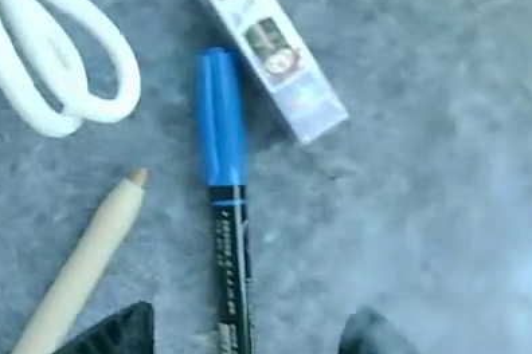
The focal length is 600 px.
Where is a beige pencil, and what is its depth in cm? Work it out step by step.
Pixel: (63, 303)
Edge pixels: (53, 283), (85, 302)
Span in the image = sqrt((85 - 53)^2 + (302 - 283)^2) = 37 px
Actual span ≈ 1.1 cm
Distance from the camera = focal length * actual span / span in the image = 600 * 1.1 / 37 = 17.8 cm
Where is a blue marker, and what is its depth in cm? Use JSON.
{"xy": [220, 120], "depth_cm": 17.7}
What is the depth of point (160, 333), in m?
0.188
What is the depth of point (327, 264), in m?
0.188
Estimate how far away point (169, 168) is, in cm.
18.8
